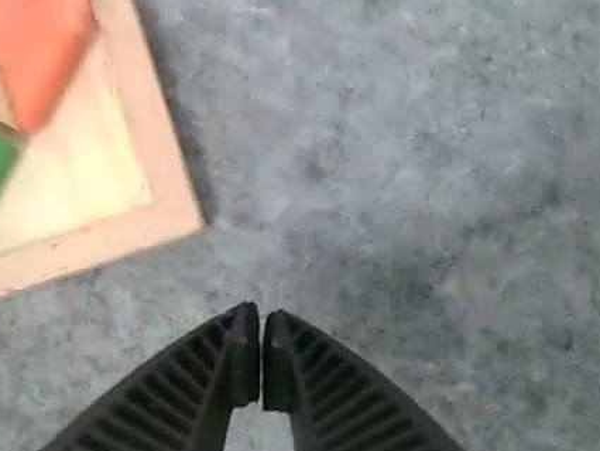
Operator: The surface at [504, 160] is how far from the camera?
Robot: 17.3cm.
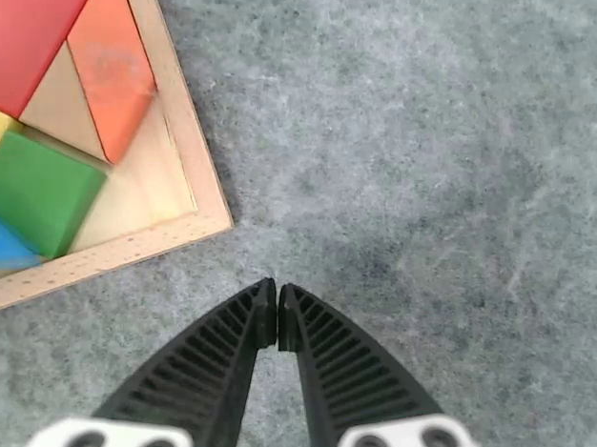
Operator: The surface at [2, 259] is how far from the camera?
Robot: 14.5cm.
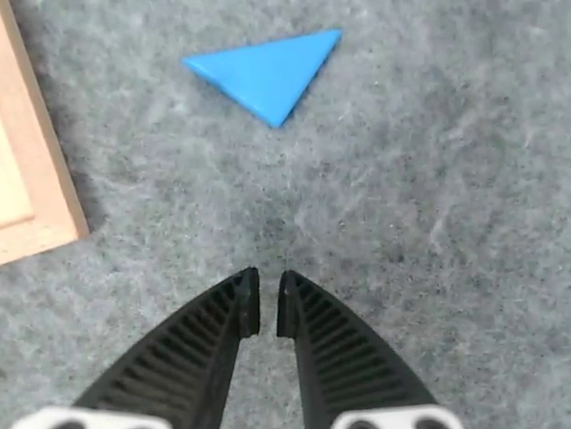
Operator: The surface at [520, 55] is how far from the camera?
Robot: 14.3cm.
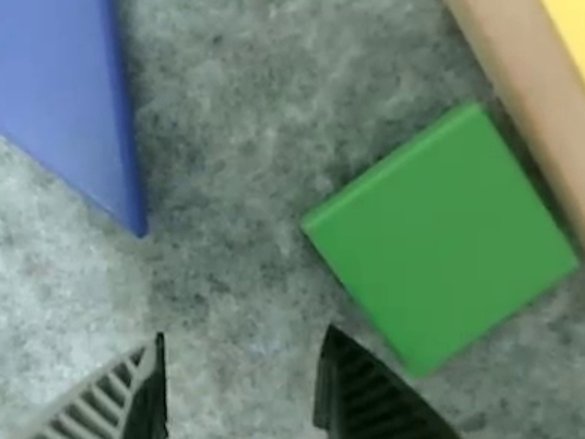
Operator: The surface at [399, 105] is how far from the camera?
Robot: 12.6cm.
